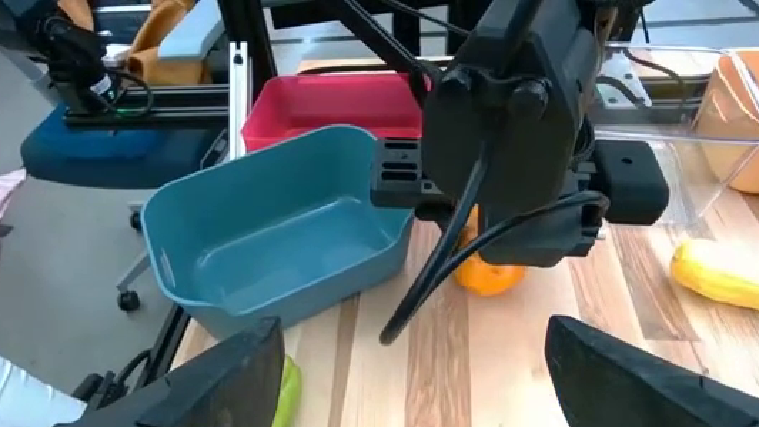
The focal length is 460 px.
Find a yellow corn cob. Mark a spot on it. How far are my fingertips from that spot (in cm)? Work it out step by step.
Where the fingertips would meet: at (418, 339), depth ≈ 10.9 cm
Yellow corn cob: at (714, 270), depth ≈ 34.5 cm
Ahead = object depth − fingertip depth = 34.5 − 10.9 = 23.6 cm
Right of the fingertips ≈ 24.7 cm
Down from the fingertips ≈ -1.1 cm
Total distance = √(ahead² + right² + down²) = √(23.6² + 24.7² + (-1.1)²) = 34.2 cm
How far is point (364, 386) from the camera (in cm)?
34.1
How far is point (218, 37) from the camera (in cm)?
97.6
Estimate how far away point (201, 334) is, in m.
0.382
